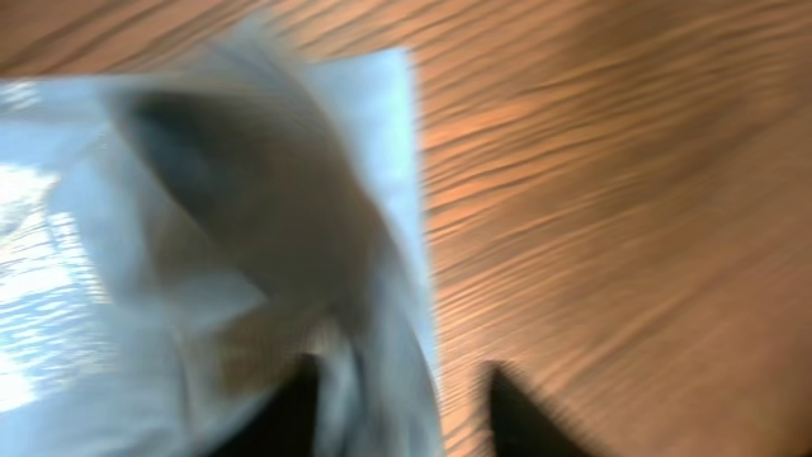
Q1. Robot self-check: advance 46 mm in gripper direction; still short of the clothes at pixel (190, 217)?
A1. Yes

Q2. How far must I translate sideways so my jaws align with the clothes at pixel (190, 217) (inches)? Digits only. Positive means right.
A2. -4.0

